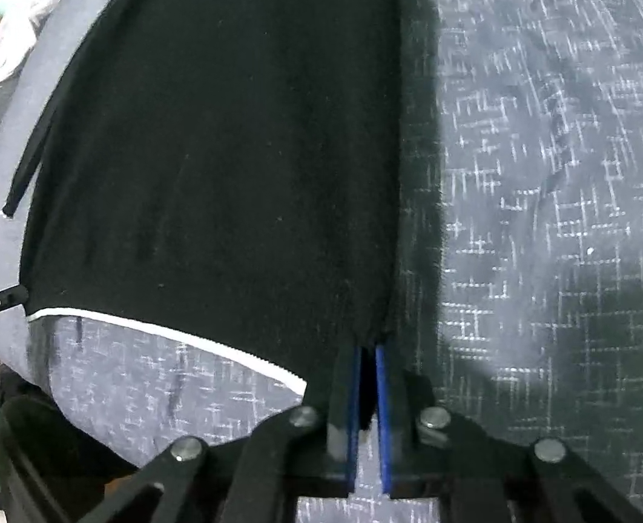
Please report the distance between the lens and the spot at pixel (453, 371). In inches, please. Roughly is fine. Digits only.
5
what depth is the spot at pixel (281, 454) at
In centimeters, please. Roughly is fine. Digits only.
7
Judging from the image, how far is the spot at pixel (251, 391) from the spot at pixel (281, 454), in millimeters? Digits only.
119
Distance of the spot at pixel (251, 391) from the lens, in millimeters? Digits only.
181
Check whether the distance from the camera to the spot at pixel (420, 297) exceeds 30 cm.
no
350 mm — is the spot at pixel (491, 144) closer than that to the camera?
yes
